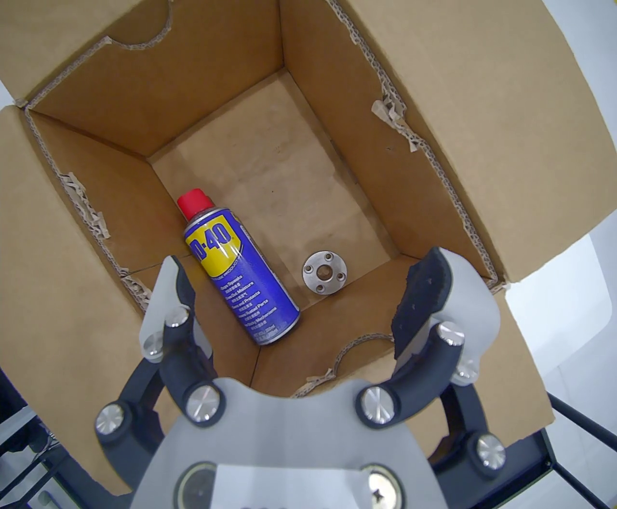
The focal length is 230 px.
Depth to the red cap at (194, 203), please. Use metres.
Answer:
0.255 m
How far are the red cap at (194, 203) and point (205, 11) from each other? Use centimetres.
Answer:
17.0 cm
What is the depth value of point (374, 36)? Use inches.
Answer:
5.3 in
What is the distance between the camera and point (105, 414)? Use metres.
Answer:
0.064 m
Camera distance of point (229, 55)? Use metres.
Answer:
0.224 m
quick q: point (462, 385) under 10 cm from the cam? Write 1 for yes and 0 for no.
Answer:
1
